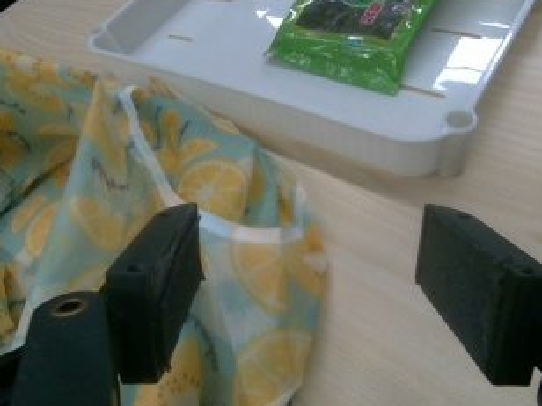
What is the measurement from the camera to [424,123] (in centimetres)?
23.9

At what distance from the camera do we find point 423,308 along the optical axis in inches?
7.22

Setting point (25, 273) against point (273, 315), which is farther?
point (25, 273)

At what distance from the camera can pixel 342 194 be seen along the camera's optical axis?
0.228 metres

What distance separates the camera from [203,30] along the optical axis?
1.191 ft

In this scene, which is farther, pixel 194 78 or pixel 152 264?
pixel 194 78

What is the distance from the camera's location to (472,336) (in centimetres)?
7.8

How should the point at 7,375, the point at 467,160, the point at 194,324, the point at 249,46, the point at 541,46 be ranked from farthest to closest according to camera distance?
the point at 249,46 > the point at 541,46 > the point at 467,160 > the point at 194,324 > the point at 7,375

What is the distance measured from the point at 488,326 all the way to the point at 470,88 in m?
0.216

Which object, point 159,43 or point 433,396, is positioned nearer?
point 433,396

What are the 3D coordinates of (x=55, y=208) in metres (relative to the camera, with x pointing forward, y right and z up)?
(0.279, -0.157, -0.004)

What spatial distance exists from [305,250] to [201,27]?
271 millimetres

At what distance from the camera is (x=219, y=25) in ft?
1.184

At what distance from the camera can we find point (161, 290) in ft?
0.230

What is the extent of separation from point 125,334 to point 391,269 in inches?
6.17

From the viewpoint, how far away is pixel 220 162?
208 millimetres

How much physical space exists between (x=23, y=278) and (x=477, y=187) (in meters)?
0.290

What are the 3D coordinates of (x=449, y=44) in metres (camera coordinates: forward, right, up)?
(0.271, 0.128, 0.113)

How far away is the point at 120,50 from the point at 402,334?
0.338 m

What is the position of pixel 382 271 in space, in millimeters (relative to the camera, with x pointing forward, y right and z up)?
(198, 58, -36)

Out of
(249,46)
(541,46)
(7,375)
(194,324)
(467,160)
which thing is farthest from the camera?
(249,46)

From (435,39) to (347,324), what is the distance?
8.54 inches

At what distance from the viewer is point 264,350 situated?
6.13 inches
